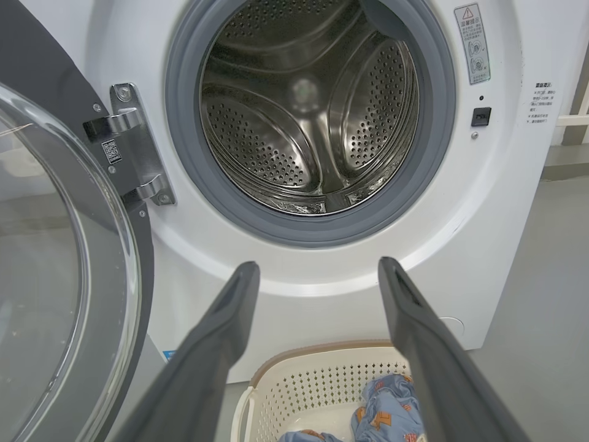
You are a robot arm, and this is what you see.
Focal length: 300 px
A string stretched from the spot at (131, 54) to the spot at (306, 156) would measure 411 mm.
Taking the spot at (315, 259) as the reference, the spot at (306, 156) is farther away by 230 mm.
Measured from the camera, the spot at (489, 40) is 284 mm away.
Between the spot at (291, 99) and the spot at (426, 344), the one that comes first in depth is the spot at (426, 344).
